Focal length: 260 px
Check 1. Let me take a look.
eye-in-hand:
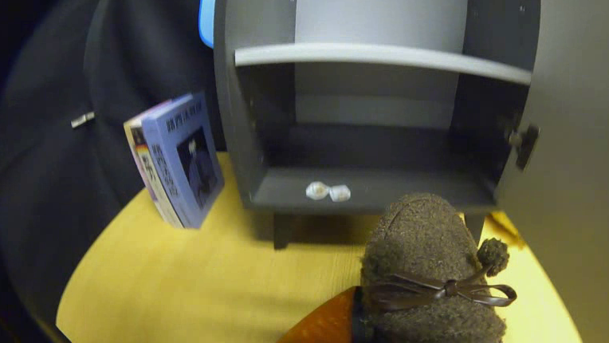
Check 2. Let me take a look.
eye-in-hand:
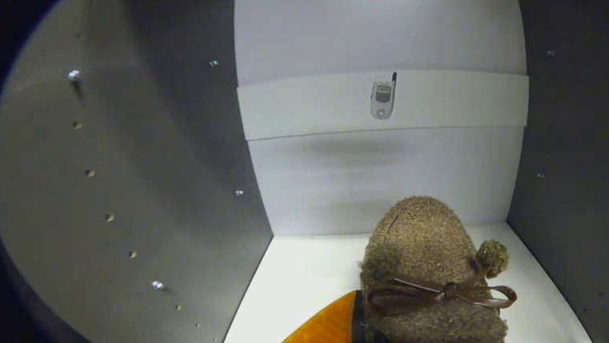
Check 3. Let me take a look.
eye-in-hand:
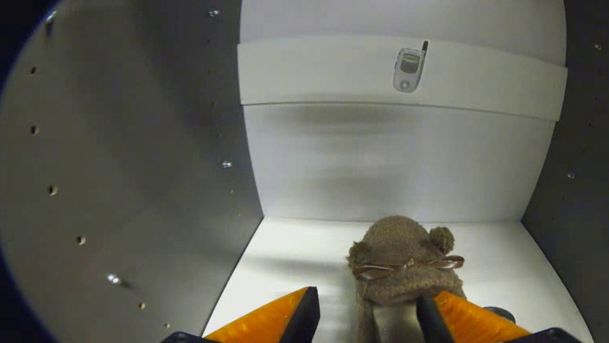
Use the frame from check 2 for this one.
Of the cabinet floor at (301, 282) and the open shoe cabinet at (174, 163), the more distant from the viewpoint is the cabinet floor.
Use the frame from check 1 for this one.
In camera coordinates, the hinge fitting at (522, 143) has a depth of 221 mm.
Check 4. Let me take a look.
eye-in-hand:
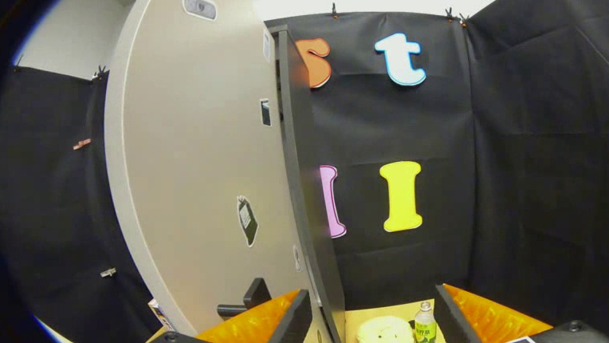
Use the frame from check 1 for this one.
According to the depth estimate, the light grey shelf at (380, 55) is 229 mm from the camera.
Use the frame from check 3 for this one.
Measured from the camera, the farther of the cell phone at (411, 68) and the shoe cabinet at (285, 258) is the shoe cabinet.
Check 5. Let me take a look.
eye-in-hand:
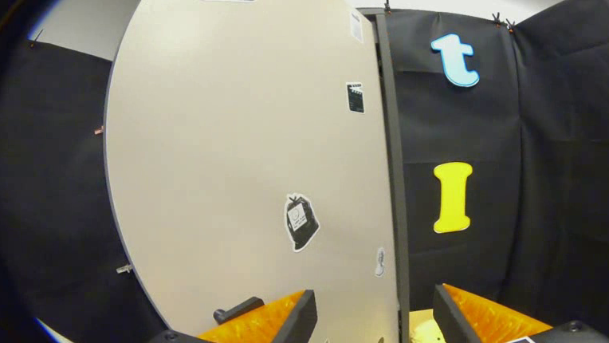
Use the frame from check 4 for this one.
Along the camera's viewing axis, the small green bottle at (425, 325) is 544 mm out.
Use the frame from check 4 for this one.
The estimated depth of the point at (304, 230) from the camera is 492 mm.
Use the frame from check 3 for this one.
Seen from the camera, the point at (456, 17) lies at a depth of 169 mm.
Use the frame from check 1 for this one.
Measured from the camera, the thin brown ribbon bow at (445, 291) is 91 mm away.
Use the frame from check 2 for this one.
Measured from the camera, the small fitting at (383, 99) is 255 mm away.
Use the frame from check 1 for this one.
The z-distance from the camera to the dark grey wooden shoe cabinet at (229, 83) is 244 mm.
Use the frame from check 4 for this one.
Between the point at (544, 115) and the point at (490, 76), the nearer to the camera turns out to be the point at (544, 115).
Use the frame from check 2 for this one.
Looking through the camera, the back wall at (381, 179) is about 289 mm away.
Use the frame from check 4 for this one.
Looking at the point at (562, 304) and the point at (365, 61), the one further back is the point at (365, 61).
